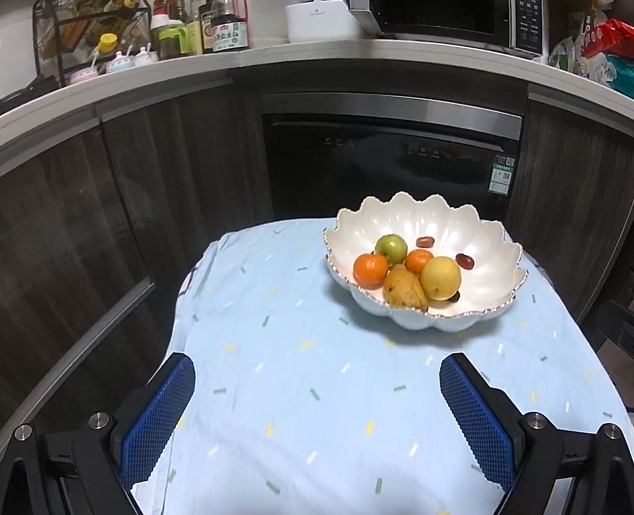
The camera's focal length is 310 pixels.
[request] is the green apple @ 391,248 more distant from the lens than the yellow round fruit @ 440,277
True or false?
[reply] true
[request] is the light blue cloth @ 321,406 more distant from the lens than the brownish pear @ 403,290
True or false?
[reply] false
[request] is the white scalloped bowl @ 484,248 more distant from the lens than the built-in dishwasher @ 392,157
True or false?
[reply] false
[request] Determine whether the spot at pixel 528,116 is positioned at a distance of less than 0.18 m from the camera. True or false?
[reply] false
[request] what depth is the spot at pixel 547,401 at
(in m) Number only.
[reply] 0.252
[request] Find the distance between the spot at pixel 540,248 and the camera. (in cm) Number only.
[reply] 58.6
